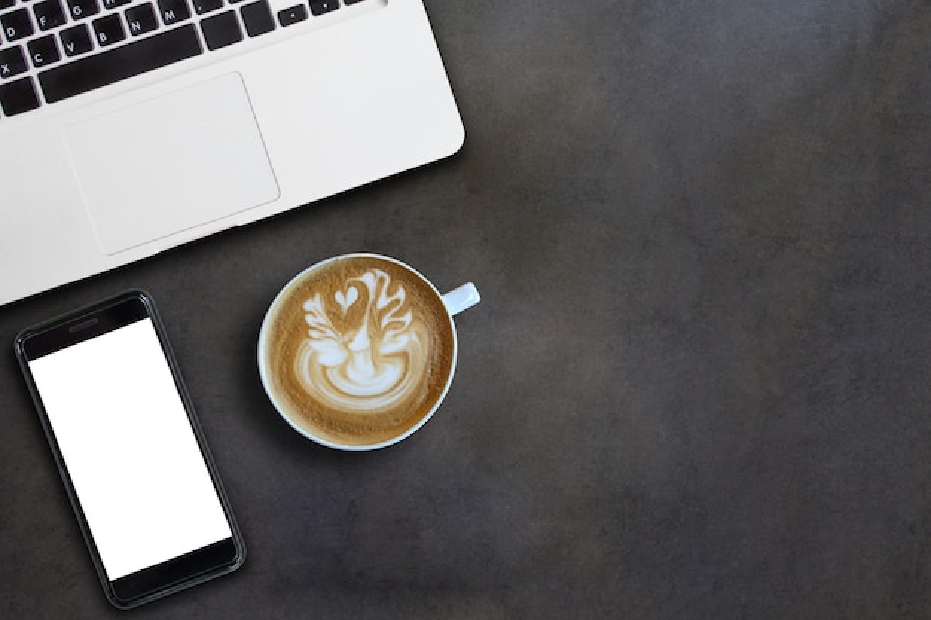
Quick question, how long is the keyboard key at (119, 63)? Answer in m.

Physically, the keyboard key at (119, 63) is about 0.088 metres in length.

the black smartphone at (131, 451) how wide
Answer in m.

Measured across, the black smartphone at (131, 451) comes to 0.081 metres.

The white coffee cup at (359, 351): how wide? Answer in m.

A gripper closing on the white coffee cup at (359, 351) needs an opening of about 0.108 metres.

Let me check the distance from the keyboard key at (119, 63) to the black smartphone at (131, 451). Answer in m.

The distance of the keyboard key at (119, 63) from the black smartphone at (131, 451) is about 0.217 metres.

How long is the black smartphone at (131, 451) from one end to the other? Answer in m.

Taking its longest dimension, the black smartphone at (131, 451) measures about 0.167 metres.

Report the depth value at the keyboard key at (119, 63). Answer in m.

The keyboard key at (119, 63) sits 0.807 metres from the camera.

